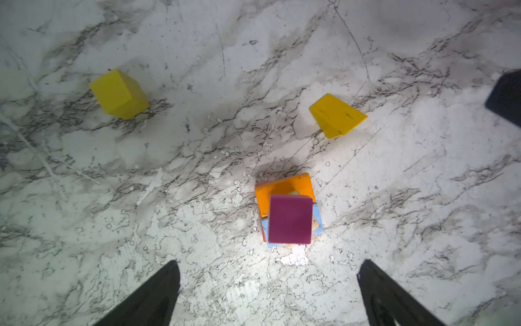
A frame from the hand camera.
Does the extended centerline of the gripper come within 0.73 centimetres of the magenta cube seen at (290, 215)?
no

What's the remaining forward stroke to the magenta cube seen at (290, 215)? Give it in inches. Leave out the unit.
1.4

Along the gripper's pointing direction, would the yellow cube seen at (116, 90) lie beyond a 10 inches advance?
no

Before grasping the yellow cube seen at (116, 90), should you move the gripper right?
no

